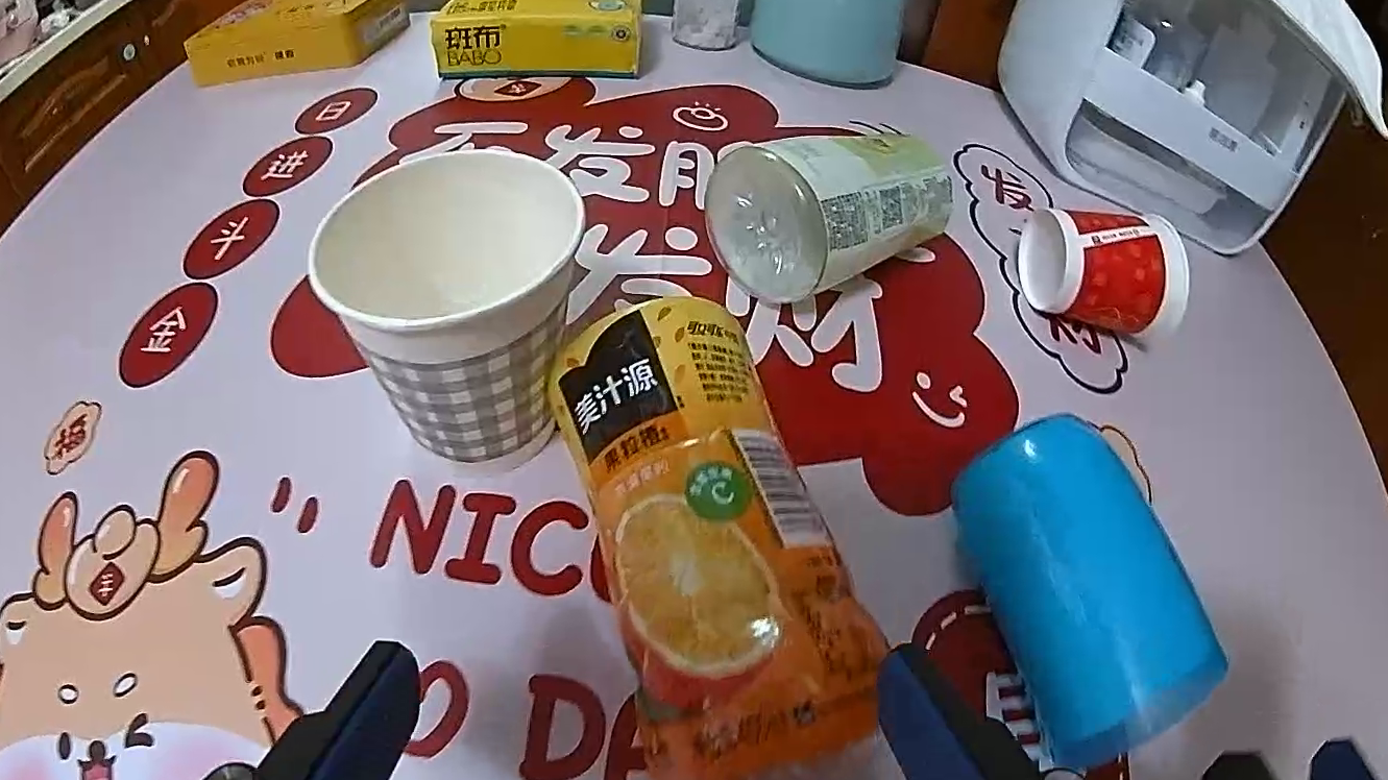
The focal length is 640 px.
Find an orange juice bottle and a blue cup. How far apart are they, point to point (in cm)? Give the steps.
Orange juice bottle: pixel (746, 631), depth: about 12.9 cm
Blue cup: pixel (1093, 603), depth: about 14.4 cm
Offset in the image plane: about 10.4 cm
Depth offset = 14.4 - 12.9 = 1.5 cm
Total distance = sqrt(offset in the image plane^2 + depth offset^2) = sqrt(10.4^2 + 1.5^2) = 10.5 cm
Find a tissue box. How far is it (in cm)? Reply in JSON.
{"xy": [322, 24], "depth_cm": 34.2}
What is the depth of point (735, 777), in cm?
11.8
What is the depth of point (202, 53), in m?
0.35
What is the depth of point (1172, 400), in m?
0.26
